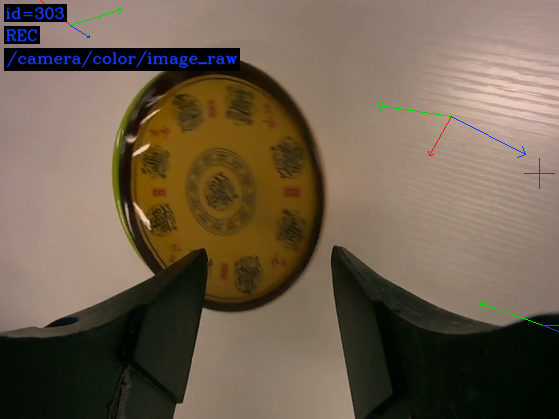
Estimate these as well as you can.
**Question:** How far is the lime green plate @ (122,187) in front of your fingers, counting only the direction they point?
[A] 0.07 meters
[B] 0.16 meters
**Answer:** A

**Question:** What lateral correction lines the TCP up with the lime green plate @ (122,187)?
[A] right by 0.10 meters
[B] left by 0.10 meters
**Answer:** B

